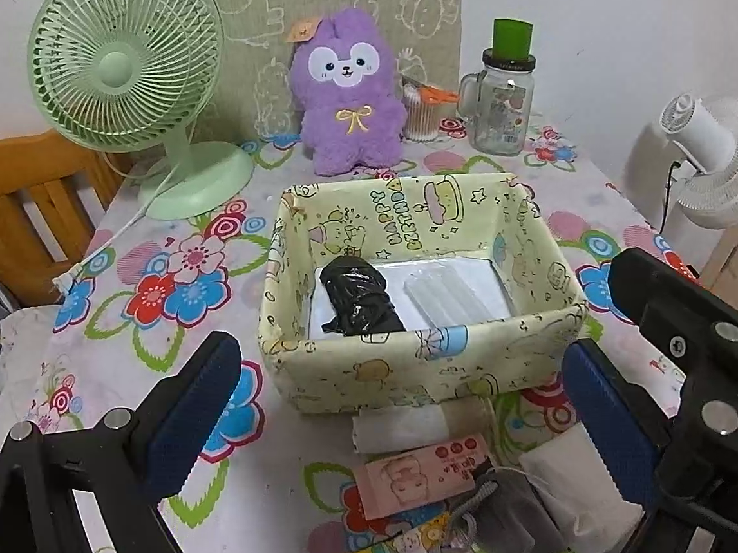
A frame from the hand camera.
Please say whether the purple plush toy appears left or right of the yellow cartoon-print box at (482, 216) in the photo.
Left
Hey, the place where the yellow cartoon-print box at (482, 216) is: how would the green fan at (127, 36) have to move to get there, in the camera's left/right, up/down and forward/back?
Right 31.7 cm, down 16.2 cm and forward 8.1 cm
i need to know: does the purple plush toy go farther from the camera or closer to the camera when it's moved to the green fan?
Closer
